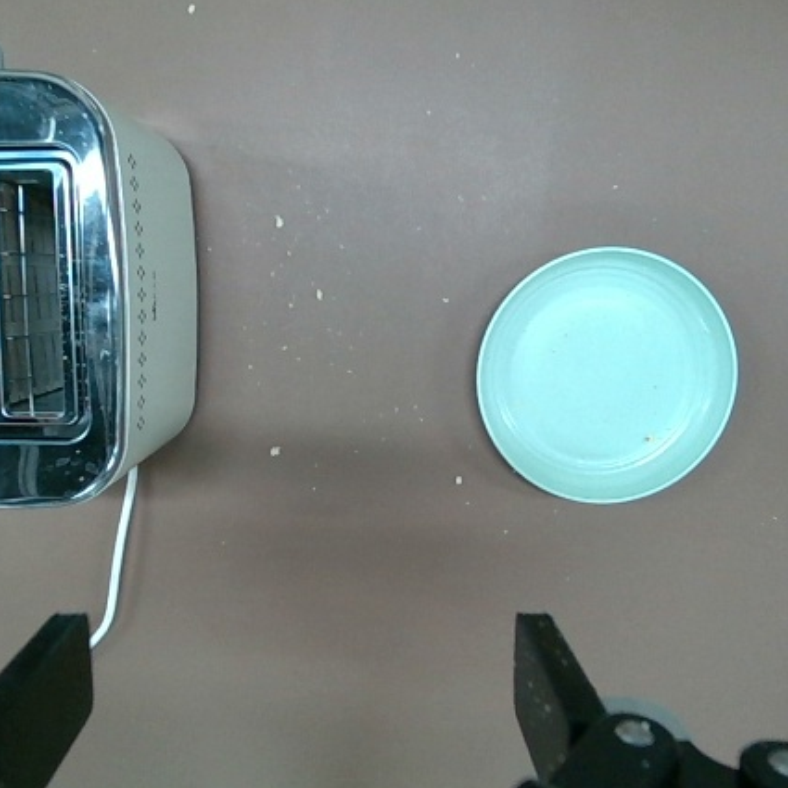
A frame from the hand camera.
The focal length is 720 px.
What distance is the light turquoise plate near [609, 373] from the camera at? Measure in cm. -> 56.3
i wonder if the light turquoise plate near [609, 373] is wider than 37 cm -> No.
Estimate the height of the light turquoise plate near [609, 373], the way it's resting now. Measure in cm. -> 1.5
